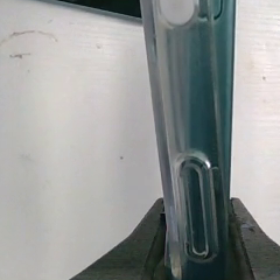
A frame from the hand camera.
> Of the two, the point at x=217, y=224 and the point at x=136, y=194, which is closest to the camera?
point at x=217, y=224
> How far apart, point to point, are the point at x=126, y=155 and the point at x=136, y=194? In meters, please. A rough figure will do. Leave out the unit.
0.03
> Compute the depth of the point at x=151, y=12 in camera coordinates. In meters, please. A rough figure will do. Leave out the unit.
0.08
> Compute the depth of the point at x=126, y=154 in camera coordinates. In meters, please. A rough figure will do. Leave out the unit.
0.37
> Find the depth of the point at x=50, y=43. In meters, please. A rough figure will do. Leave out the unit.
0.36
> How far back from the lens is the point at x=126, y=155? In meters, please. A rough figure will do. Leave out the unit.
0.37
